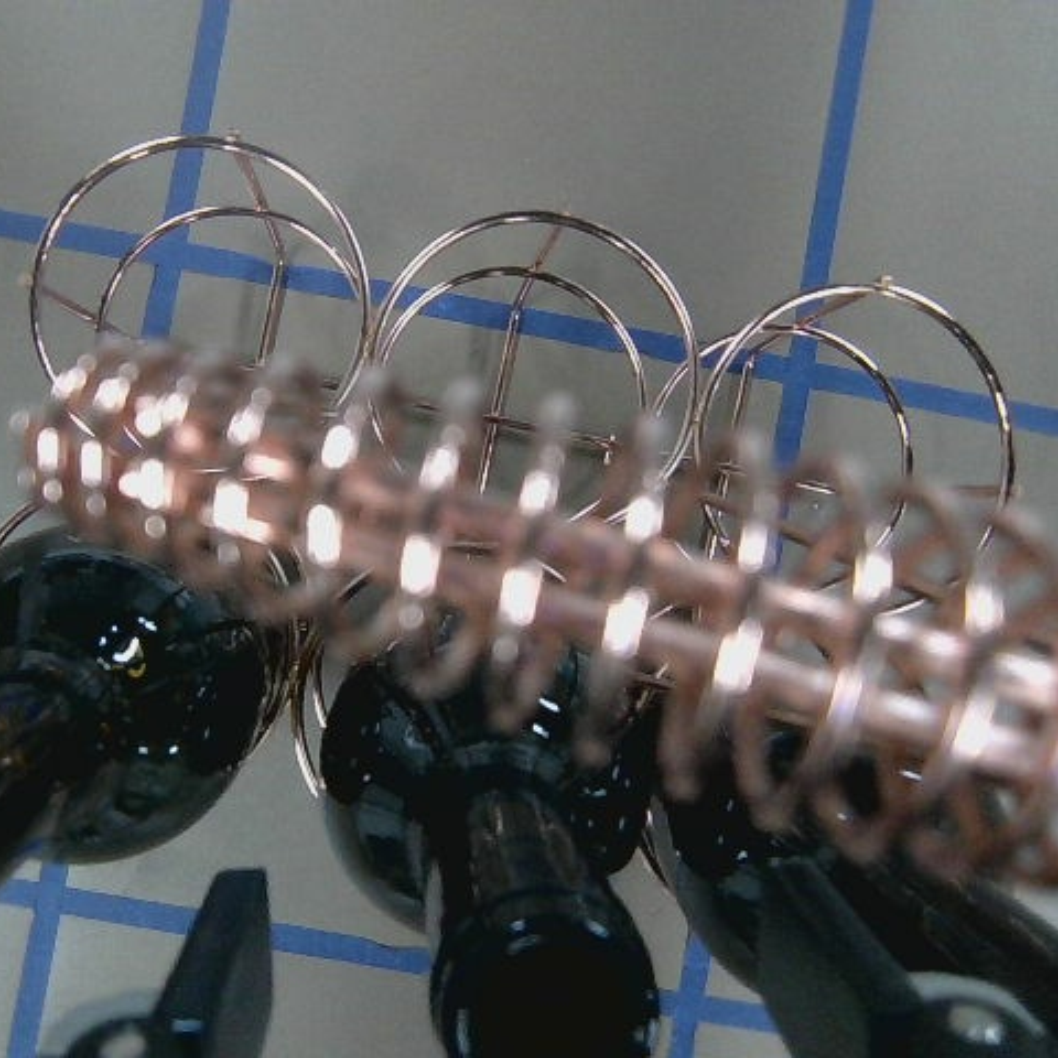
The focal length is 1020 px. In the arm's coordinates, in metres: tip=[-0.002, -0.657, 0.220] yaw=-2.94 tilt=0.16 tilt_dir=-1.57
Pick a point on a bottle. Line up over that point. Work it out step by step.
Bottle: pixel (93, 693)
Where the gripper would land: (512, 906)
Gap right in the picture ~ -0.073 m
Gap up in the picture ~ 0.032 m
Picture right, in the arm's axes = (cos(yaw), sin(yaw)) = (cos(-2.94), sin(-2.94)) = (-0.980, -0.200)
Picture up, in the arm's axes = (-sin(yaw), cos(yaw)) = (0.200, -0.980)
Move = gap right * picture right + gap up * picture up = -0.073 * (-0.980, -0.200) + 0.032 * (0.200, -0.980) = (0.078, -0.017) m
Goal = tip + move = (-0.002, -0.657) + (0.078, -0.017) = (0.076, -0.674) m
Length of the move = sqrt(0.078**2 + (-0.017)**2) = 0.080 m
Lined up before the move (within 0.02 m)? 0.080 >= 0.02, so no
